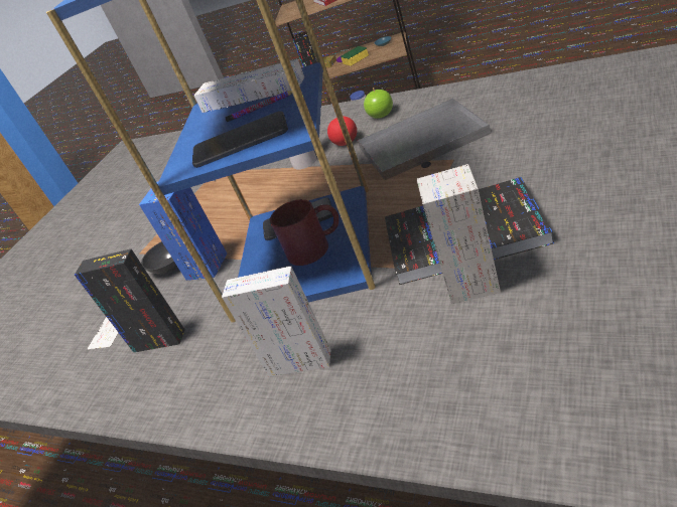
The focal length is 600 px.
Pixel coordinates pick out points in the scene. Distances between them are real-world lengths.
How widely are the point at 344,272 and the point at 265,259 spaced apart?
0.182 metres

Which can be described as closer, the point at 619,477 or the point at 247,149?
the point at 619,477

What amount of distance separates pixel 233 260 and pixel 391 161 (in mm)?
395

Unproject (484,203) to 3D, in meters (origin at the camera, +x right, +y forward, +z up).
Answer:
(0.246, 1.031, 0.085)

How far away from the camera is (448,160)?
1217mm

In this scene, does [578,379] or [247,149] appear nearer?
[578,379]

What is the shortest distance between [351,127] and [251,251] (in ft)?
1.342

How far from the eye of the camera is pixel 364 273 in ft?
3.170

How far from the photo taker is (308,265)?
106.8cm

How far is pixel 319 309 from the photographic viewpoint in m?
0.990

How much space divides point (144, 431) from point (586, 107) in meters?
1.010

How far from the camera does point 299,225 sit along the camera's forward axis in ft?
3.355

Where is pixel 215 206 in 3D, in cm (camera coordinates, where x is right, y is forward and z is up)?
(-28.9, 138.6, 11.0)

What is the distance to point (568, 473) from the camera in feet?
2.161

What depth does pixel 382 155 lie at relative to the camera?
131.3 centimetres

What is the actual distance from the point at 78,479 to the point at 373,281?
1.264m

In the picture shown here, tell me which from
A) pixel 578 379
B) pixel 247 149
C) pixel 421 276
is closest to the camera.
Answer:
pixel 578 379

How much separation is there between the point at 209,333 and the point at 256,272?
146 millimetres

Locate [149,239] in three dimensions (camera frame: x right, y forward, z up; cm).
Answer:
(-43.7, 136.4, 3.2)

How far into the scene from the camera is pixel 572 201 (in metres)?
1.001

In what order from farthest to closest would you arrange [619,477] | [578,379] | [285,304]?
[285,304] → [578,379] → [619,477]

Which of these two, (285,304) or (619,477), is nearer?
(619,477)

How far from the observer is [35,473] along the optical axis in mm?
1790
